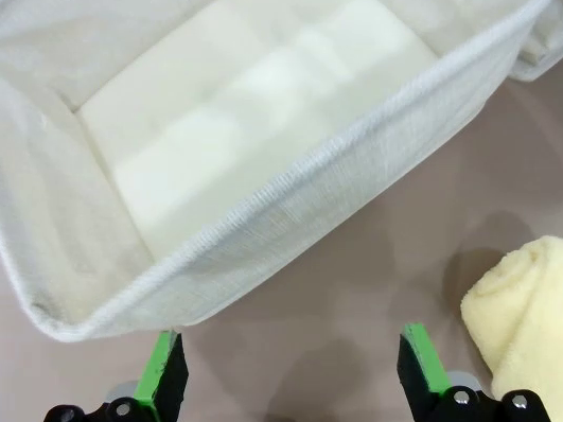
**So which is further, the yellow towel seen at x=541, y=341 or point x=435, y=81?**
yellow towel seen at x=541, y=341

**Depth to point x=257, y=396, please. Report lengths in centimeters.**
24.1

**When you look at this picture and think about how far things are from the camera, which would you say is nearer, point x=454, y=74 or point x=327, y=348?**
point x=454, y=74

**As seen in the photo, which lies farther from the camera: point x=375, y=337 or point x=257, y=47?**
point x=257, y=47

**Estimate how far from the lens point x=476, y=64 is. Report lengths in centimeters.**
12.9

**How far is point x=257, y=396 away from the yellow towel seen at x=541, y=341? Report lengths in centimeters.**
18.3

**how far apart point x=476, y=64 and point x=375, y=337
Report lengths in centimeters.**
17.8

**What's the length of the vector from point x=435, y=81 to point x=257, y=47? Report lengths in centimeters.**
19.2

